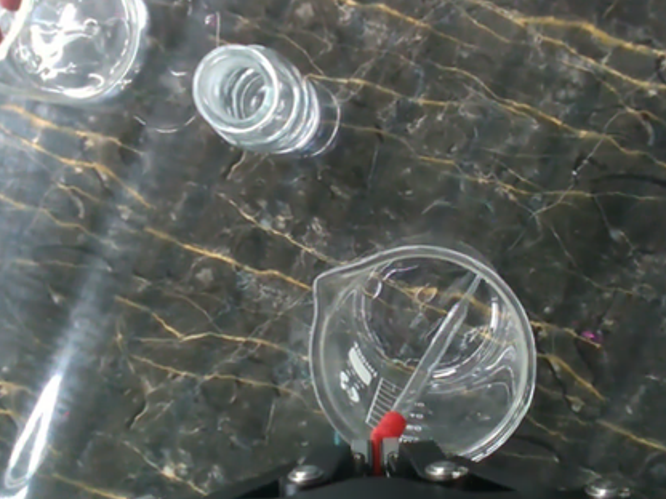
what's the real distance the point at (x=463, y=391) to the point at (x=521, y=189)
10.7 cm
From this vantage point, how far off is the point at (x=463, y=391)?
36.5 cm
I want to know how far the point at (x=628, y=261) is from the camera.
35.4 cm
